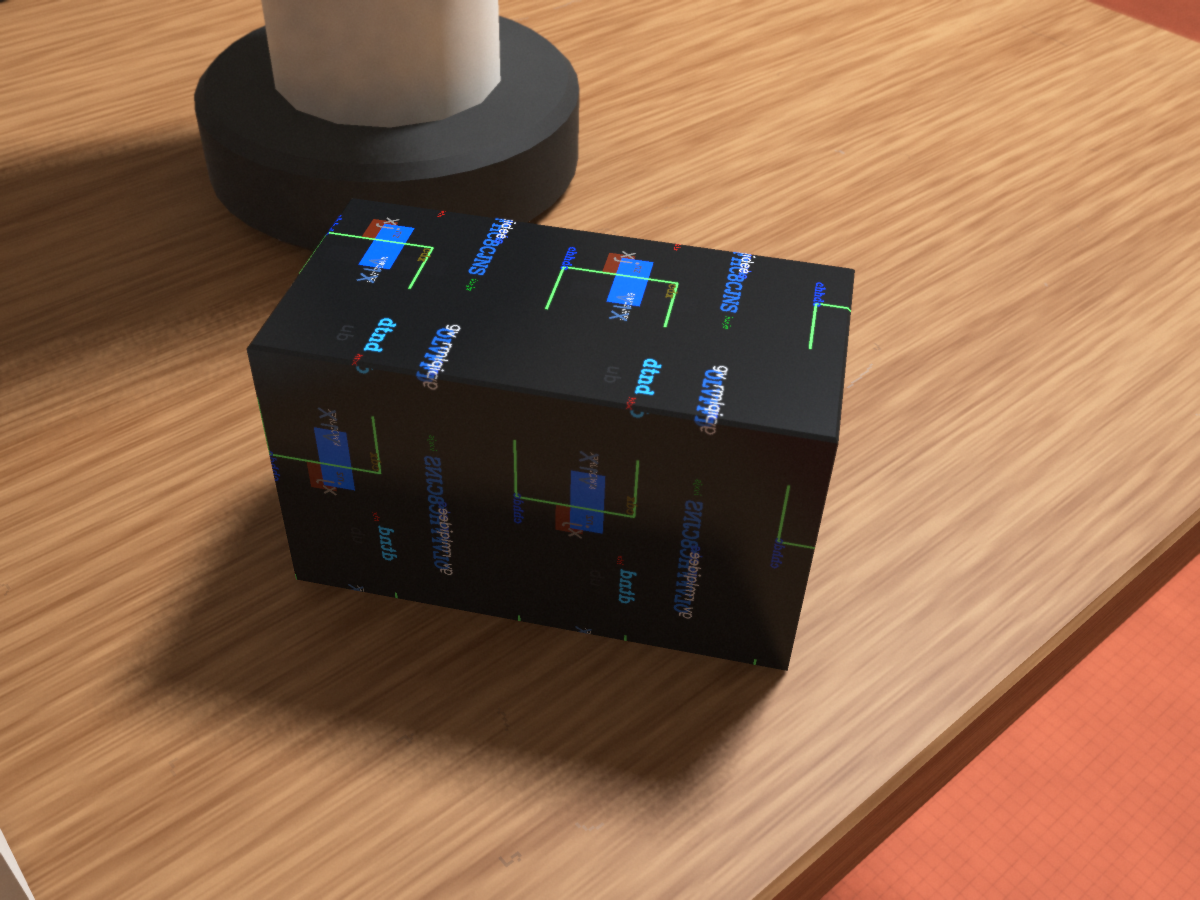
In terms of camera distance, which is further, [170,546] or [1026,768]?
[1026,768]

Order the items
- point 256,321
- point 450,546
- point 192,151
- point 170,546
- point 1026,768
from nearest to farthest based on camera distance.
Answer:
point 450,546
point 170,546
point 256,321
point 192,151
point 1026,768

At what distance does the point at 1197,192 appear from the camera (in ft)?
1.455

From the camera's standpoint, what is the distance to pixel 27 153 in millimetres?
439

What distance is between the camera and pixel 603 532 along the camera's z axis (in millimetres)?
258

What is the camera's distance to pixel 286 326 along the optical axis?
0.248 meters

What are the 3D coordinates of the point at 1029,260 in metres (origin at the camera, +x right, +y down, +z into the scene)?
(0.146, -0.064, 0.407)

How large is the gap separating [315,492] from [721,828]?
4.50 inches

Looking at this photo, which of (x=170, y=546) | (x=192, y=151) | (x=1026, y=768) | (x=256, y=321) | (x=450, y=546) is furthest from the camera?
(x=1026, y=768)

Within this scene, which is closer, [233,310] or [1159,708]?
[233,310]

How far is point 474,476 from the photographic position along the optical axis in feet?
0.837

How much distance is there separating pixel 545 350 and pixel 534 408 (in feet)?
0.046

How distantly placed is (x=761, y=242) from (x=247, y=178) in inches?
6.74

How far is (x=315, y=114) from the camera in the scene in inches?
15.47

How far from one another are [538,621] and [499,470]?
0.048 m

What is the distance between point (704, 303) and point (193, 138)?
10.76 inches

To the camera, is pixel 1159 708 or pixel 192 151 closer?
pixel 192 151

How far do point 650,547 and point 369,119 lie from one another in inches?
7.92

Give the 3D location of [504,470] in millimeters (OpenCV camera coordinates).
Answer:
(-20, 4, 252)

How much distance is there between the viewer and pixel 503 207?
395 millimetres

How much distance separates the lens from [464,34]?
38.3 centimetres

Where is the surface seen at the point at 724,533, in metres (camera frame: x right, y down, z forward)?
(0.026, 0.017, 0.251)

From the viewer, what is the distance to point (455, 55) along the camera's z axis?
15.14 inches
